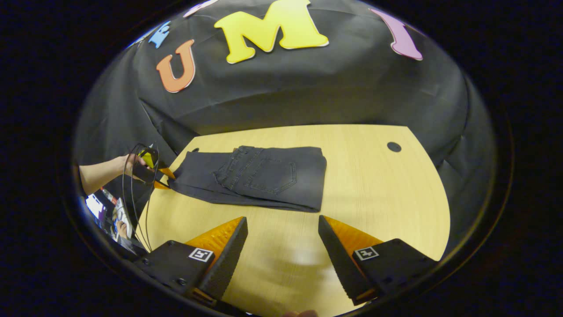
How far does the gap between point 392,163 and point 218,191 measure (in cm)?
51.3

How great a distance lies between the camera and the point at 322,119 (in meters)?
0.505

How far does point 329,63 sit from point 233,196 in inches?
20.49

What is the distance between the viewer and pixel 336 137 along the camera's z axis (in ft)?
1.483

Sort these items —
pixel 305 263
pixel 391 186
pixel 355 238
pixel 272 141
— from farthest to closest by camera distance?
pixel 272 141
pixel 391 186
pixel 305 263
pixel 355 238

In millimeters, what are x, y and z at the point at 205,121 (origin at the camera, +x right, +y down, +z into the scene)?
(-374, -225, 593)

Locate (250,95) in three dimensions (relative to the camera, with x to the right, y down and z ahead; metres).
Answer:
(-0.119, -0.282, 0.469)

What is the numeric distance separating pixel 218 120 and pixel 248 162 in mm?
349

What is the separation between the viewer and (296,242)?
23.9 cm

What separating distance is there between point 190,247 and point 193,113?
2.300 feet

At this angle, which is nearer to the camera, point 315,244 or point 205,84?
point 315,244

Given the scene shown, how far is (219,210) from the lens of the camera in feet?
1.052

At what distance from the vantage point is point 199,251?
0.213 feet

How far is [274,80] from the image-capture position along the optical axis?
0.405 meters

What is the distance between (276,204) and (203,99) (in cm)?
57.0

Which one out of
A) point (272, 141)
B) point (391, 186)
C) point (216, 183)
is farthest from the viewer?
point (272, 141)

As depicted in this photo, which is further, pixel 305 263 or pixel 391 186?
pixel 391 186

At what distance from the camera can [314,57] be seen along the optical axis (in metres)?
0.307

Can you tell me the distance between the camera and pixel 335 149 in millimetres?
411

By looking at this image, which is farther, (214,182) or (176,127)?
(176,127)

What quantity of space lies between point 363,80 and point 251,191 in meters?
0.505

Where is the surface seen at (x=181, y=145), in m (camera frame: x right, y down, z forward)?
(-0.645, -0.120, 0.738)

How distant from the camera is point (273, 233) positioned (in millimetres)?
263
